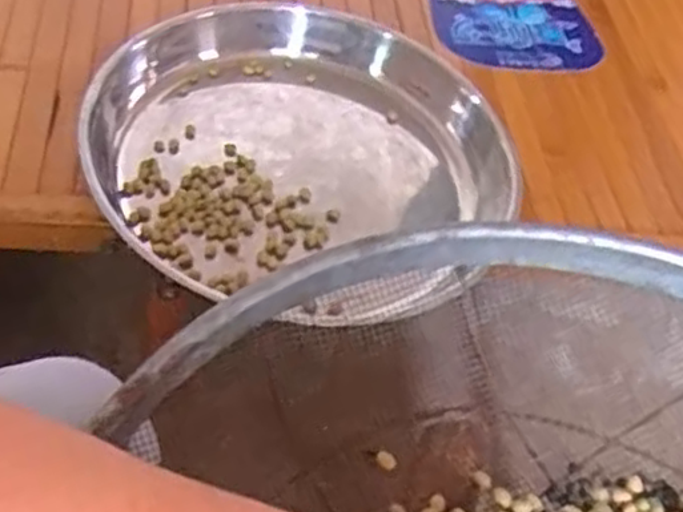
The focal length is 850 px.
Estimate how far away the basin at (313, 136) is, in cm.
67.6
